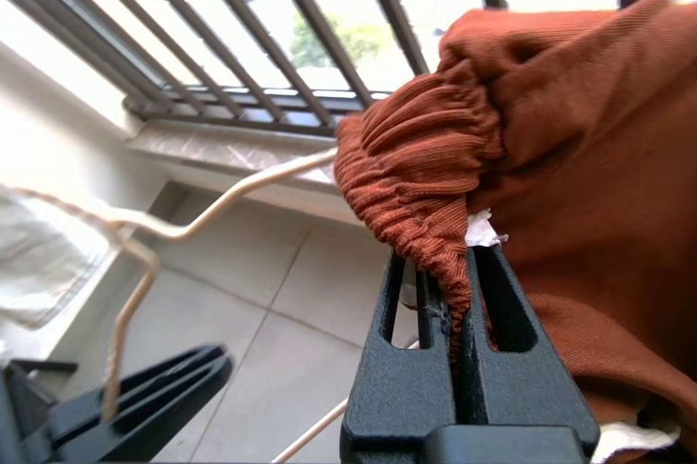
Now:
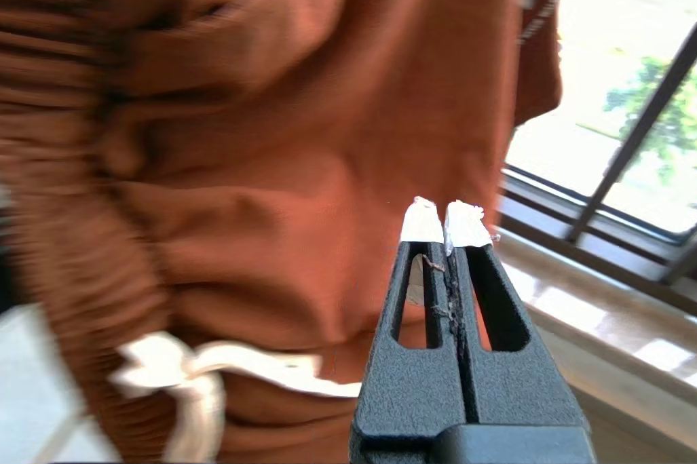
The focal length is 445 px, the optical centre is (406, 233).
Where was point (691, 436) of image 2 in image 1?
out of view
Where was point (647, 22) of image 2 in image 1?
out of view
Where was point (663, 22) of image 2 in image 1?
out of view
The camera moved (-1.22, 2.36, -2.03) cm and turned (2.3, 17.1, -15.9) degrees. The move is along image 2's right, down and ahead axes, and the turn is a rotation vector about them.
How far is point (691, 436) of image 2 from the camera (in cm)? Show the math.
Match in image 1: out of view, so can't triangulate
Depth: about 67.9 cm
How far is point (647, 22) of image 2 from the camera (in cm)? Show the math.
Match in image 1: out of view, so can't triangulate
Depth: about 40.1 cm
